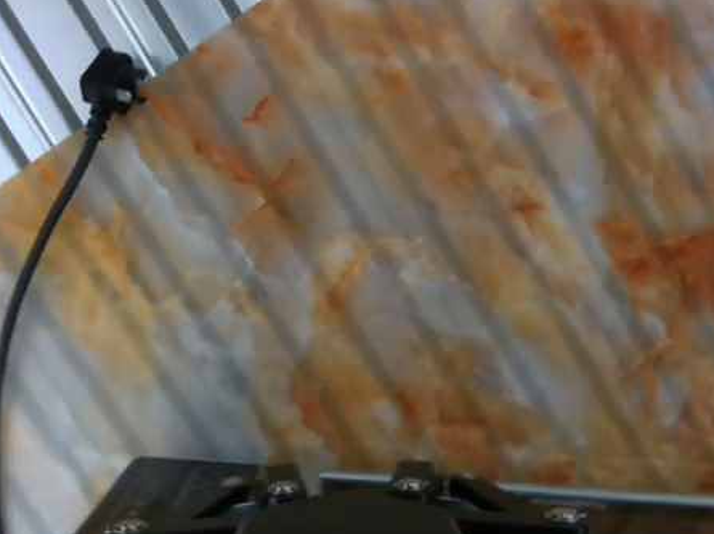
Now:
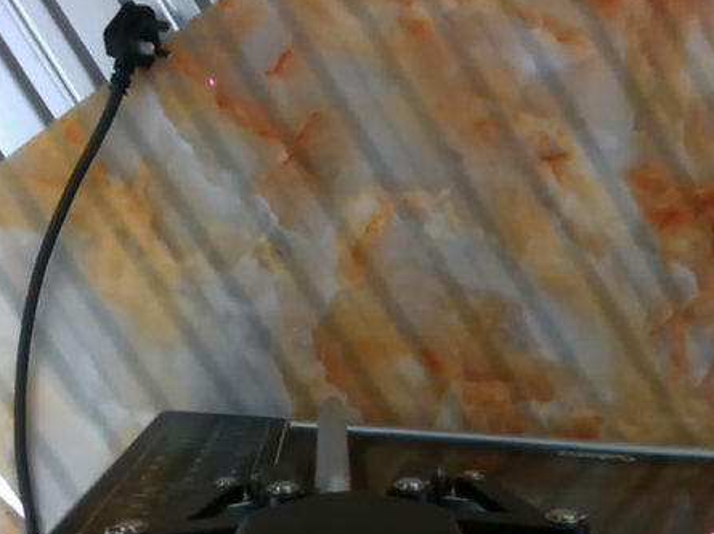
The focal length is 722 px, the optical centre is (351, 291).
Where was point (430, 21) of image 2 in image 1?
[406, 73]
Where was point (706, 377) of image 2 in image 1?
[676, 422]
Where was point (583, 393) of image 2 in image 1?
[554, 438]
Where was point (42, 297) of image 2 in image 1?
[15, 339]
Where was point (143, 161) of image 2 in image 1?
[119, 205]
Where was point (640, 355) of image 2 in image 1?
[611, 401]
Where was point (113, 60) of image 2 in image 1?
[89, 106]
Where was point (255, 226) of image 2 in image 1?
[231, 271]
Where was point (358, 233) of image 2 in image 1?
[334, 278]
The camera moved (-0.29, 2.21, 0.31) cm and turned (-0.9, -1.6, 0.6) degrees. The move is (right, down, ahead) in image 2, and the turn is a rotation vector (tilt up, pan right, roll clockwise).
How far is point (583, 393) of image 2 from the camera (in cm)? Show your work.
Same point in image 1: (554, 438)
Lens distortion: small
Corrected for the turn = (554, 438) rotated by (0.9, 1.6, -0.6) degrees = (577, 425)
Disparity in y = 425 - 393 = 32 px
Pixels from centre = 425 - 291 = 134 px
Depth = (focal length * move down - pixels from centre * move ahead) / disparity = (722 * 2.21 - 134 * 0.31) / 32 = (1595.62 - 41.54) / 32 = 1554.08 / 32 = 48.6 cm
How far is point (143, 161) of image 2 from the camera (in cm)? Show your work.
Same point in image 1: (119, 205)
Lens distortion: small
Corrected for the turn = (119, 205) rotated by (0.9, 1.6, -0.6) degrees = (140, 197)
Disparity in y = 197 - 161 = 36 px
Pixels from centre = 197 - 291 = -94 px
Depth = (focal length * move down - pixels from centre * move ahead) / disparity = (722 * 2.21 - (-94) * 0.31) / 36 = (1595.62 - (-29.14)) / 36 = 1624.76 / 36 = 45.1 cm
